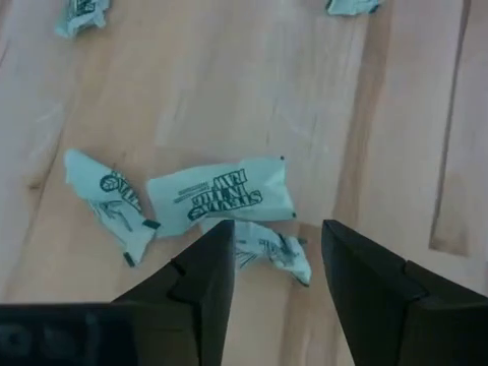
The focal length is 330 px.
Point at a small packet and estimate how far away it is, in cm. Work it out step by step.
Location: (101, 186)
Edges: (72, 149), (146, 246)
Size in pixels = √((146 - 72)² + (246 - 149)²) = 122 px
Physical size ≈ 5.5 cm
Distance from the camera = focal length · physical size / size in pixels = 330 · 5.5 / 122 = 14.9 cm
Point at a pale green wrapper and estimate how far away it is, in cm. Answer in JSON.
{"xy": [261, 244], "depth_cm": 13.9}
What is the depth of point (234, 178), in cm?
14.7
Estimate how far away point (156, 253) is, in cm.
14.6
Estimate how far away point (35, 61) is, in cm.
16.0
